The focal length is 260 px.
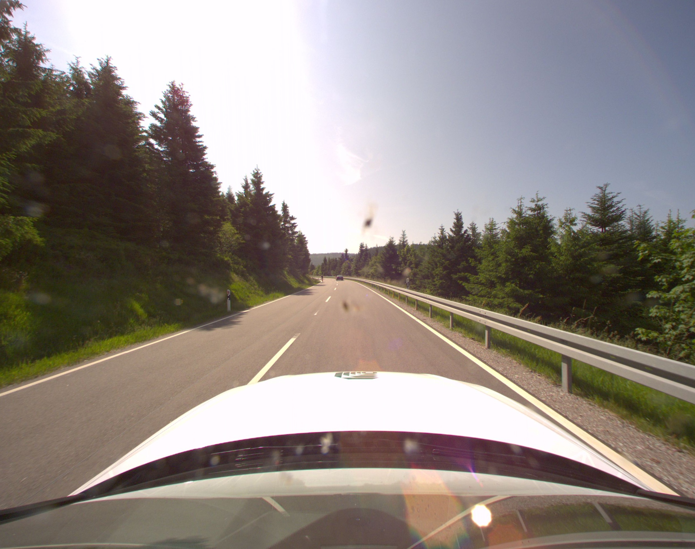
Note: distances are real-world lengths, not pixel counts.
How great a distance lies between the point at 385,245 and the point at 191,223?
124 ft

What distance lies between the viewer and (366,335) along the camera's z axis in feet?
21.8

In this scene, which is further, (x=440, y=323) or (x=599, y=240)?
(x=599, y=240)

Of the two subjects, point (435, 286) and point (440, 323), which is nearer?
point (440, 323)

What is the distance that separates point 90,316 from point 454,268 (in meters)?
25.9

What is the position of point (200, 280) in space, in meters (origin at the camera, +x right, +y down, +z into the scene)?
(-9.21, 0.45, 15.81)

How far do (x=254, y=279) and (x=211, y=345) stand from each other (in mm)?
19730

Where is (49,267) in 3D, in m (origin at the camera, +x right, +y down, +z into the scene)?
(-9.75, -0.18, 8.37)

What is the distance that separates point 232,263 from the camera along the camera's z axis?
80.8ft

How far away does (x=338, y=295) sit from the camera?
766 inches

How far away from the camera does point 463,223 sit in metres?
25.7

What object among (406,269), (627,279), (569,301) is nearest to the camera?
(569,301)

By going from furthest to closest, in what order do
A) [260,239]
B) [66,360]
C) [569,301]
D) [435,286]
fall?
1. [260,239]
2. [435,286]
3. [569,301]
4. [66,360]

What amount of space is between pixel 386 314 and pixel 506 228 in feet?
35.2

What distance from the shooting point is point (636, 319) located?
41.2ft

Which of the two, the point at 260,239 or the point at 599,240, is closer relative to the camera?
the point at 599,240

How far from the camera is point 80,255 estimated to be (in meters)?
9.90

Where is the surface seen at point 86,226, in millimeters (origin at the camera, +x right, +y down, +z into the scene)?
(-12989, -2233, 12707)

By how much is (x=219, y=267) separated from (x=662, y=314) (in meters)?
23.1

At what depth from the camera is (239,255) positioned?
2840 cm

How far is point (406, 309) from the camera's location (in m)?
11.1

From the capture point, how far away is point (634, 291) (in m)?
14.0

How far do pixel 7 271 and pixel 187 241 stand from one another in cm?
1082
